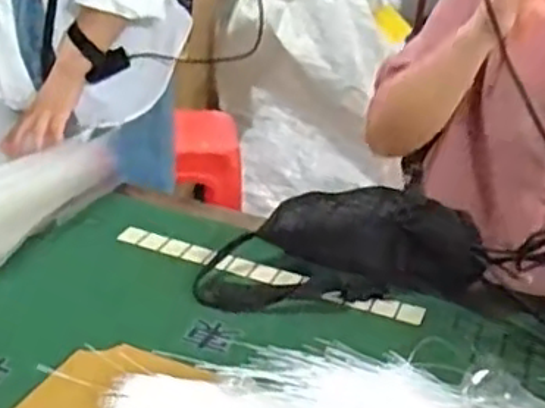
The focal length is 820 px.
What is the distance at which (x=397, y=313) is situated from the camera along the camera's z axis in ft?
3.220

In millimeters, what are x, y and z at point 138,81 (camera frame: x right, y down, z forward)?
(-211, -191, 1307)

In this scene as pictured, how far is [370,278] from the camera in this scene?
3.390 feet

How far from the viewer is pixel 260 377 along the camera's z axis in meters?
0.754

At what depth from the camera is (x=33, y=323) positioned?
0.881m

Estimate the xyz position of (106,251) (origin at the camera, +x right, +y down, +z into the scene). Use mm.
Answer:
(-209, 60, 1026)

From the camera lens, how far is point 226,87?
8.685ft

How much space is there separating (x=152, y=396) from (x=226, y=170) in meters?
1.240

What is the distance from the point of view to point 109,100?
1285mm

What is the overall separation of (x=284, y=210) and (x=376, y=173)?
5.261ft

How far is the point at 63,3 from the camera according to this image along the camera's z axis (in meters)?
1.218

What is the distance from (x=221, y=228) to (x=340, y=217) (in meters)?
0.196

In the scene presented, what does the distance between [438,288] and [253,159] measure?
1651 mm

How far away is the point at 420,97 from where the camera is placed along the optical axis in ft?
3.752

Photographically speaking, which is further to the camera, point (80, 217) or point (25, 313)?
point (80, 217)

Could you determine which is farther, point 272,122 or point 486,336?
point 272,122

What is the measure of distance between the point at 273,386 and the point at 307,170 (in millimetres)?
1896

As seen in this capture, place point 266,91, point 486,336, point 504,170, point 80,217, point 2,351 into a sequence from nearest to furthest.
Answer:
point 2,351
point 486,336
point 80,217
point 504,170
point 266,91

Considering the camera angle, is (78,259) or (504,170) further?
(504,170)

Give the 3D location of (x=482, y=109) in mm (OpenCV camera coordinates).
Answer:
(302, -134, 1228)

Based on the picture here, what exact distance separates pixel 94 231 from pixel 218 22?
181.5 centimetres

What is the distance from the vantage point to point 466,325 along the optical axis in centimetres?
97.3

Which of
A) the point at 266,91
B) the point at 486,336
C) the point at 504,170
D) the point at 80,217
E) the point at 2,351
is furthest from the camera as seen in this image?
the point at 266,91
